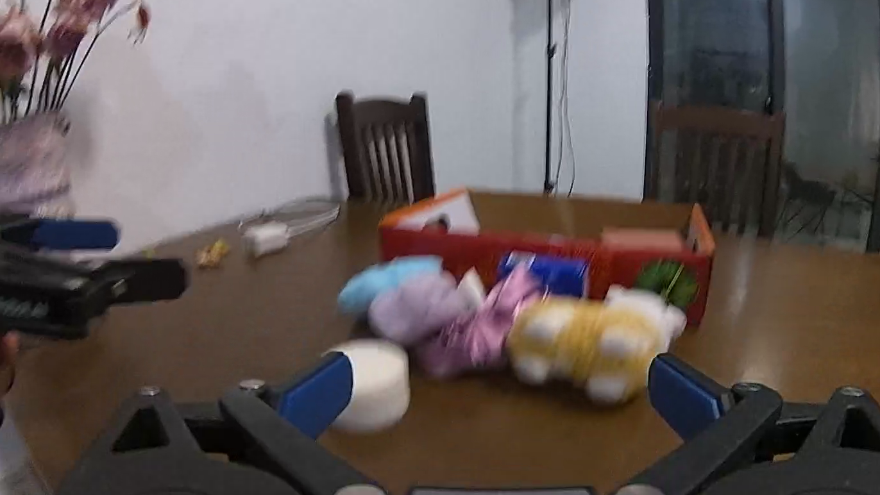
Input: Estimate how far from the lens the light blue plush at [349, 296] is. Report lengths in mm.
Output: It's 406 millimetres away.
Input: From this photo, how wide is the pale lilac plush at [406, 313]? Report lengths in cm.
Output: 4.2 centimetres, roughly.
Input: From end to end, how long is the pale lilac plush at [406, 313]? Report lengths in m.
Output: Around 0.065 metres, longest side.
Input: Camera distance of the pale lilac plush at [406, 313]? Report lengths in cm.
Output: It's about 32.5 centimetres away.
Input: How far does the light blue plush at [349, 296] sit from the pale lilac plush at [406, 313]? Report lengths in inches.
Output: It's about 4.2 inches.
